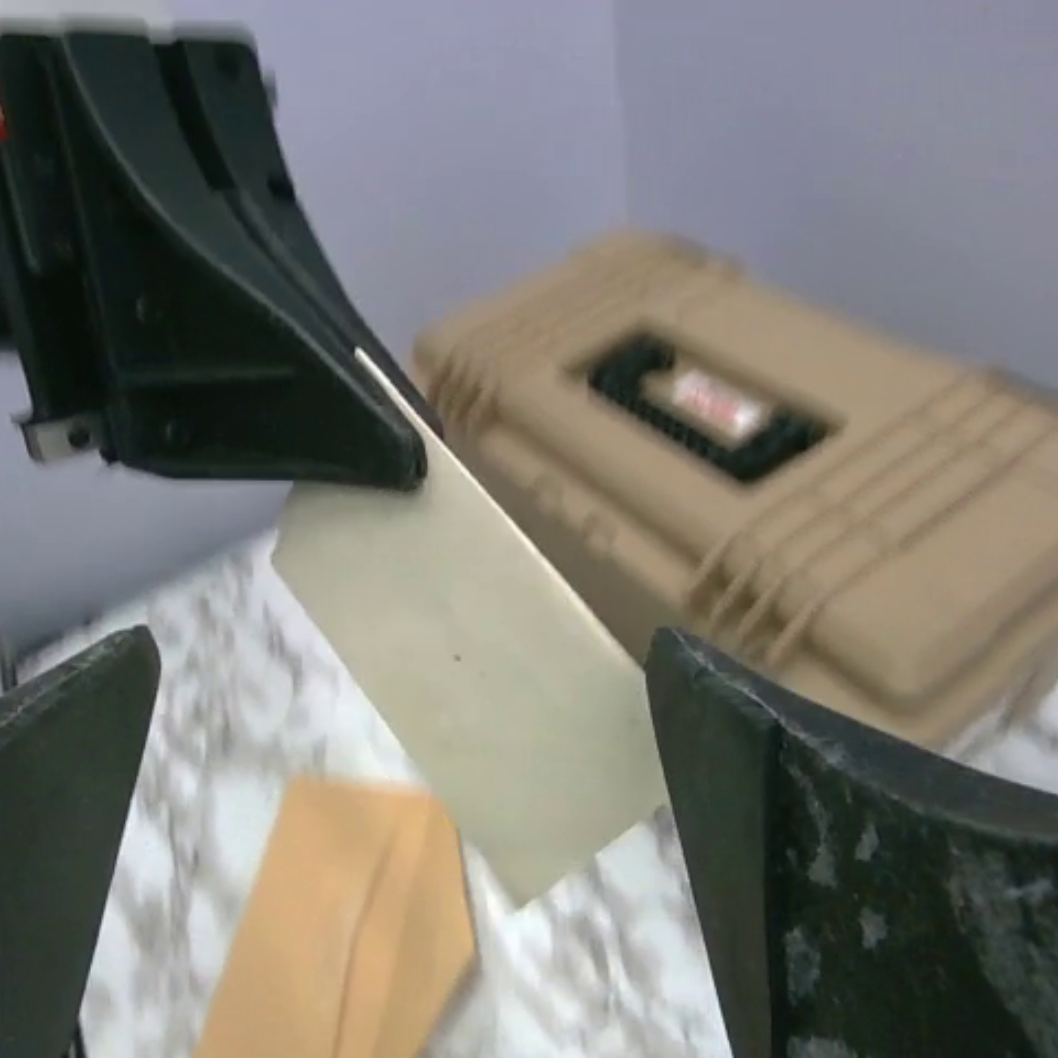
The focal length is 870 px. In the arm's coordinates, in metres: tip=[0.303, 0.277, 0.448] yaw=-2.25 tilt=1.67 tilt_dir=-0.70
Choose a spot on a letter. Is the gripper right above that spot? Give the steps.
Letter: pixel (481, 651)
Where the gripper would land: (463, 832)
Gap right in the image: about 0.011 m
Gap up in the image: about 0.023 m
Image right, in the arm's axes = (cos(yaw), sin(yaw)) = (cos(-2.25), sin(-2.25)) = (-0.628, -0.778)
Image up, in the arm's axes = (-sin(yaw), cos(yaw)) = (0.778, -0.628)
Move = gap right * image right + gap up * image up = 0.011 * (-0.628, -0.778) + 0.023 * (0.778, -0.628) = (0.011, -0.023) m
New position = tip + move = (0.303, 0.277) + (0.011, -0.023) = (0.314, 0.254) m
Distance to move = sqrt(0.011^2 + (-0.023)^2) = 0.025 m
Lined up (within 0.02 m)? 0.025 >= 0.02, so no
